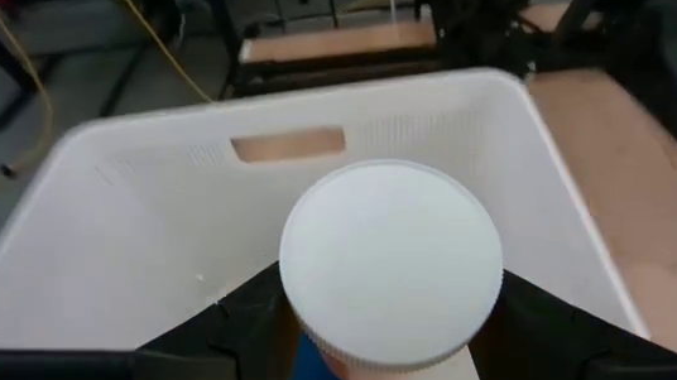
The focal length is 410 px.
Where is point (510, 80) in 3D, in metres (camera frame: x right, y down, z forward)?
(0.102, -0.065, 0.245)

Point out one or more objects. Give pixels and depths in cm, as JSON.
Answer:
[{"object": "white-capped bottle", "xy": [390, 267], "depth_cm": 8.0}]

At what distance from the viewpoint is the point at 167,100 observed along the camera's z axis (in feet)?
6.634

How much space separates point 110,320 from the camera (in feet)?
0.895

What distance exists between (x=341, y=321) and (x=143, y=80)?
2.436 metres

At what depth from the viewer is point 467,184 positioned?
0.306m

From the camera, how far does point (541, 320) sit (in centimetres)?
6.9

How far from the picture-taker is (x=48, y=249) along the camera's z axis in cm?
23.5

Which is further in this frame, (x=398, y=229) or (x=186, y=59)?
(x=186, y=59)

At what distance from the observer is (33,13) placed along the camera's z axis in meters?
2.984

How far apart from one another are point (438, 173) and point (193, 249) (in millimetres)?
326

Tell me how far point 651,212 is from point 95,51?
2.940 m

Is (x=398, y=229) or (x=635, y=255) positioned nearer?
(x=398, y=229)

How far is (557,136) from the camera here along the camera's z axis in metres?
0.506

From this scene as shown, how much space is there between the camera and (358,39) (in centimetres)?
70.6

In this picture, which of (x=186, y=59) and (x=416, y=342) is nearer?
(x=416, y=342)

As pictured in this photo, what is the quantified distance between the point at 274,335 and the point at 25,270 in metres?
0.217

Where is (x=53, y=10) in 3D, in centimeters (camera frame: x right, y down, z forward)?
(-209.1, -131.6, 297.3)
